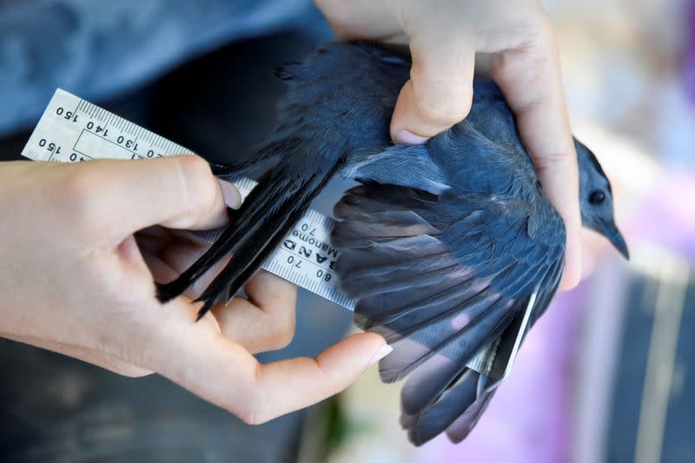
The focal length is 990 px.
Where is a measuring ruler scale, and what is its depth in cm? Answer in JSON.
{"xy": [289, 259], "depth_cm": 29.5}
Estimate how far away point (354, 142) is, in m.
0.30
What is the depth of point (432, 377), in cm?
29.5
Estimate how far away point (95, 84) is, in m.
0.34
